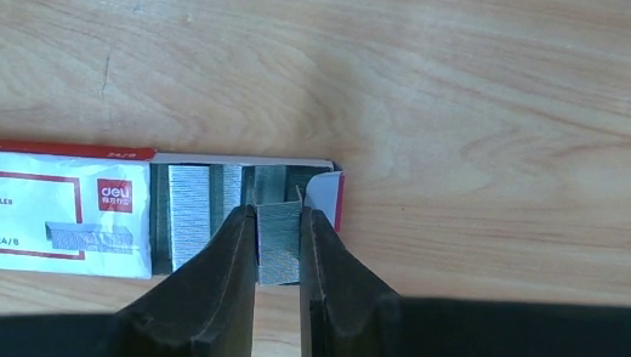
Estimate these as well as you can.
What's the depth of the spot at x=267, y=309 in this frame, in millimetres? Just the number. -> 176
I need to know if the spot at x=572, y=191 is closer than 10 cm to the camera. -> no
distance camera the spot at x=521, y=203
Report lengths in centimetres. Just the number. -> 16.5
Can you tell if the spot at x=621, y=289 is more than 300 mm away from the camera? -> no
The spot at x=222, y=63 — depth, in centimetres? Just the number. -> 14.5
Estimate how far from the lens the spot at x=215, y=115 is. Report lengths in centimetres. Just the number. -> 15.0
